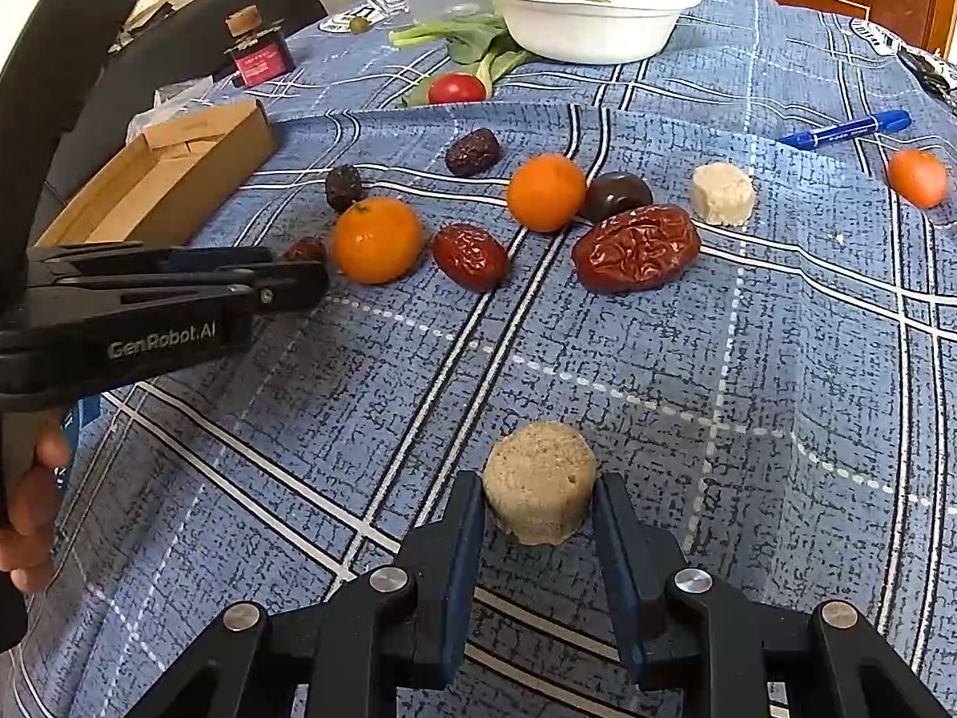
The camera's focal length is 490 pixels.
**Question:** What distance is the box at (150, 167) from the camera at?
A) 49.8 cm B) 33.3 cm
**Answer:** B

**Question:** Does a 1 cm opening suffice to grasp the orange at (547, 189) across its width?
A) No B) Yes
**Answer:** A

